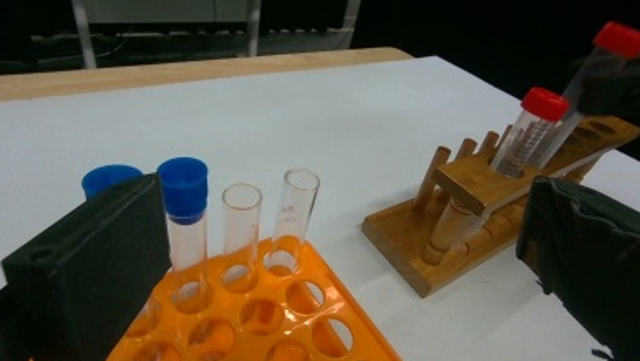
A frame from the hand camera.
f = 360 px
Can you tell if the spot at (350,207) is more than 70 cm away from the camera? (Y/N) N
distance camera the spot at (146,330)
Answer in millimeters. About 142 mm
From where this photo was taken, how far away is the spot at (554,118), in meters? About 0.195 m
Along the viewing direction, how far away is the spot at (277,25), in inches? About 93.5 in
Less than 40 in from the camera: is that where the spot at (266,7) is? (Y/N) N
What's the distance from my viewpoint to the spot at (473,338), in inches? About 8.9 in
